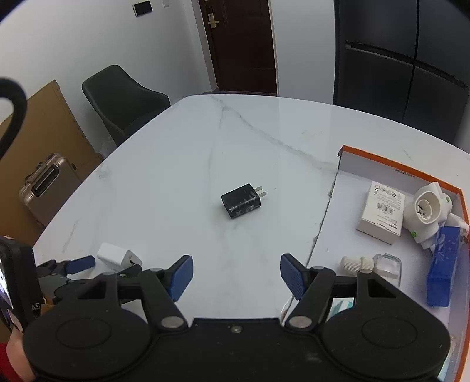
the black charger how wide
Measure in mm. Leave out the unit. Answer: 37
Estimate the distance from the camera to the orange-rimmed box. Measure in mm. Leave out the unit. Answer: 262
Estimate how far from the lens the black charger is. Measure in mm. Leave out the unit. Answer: 287
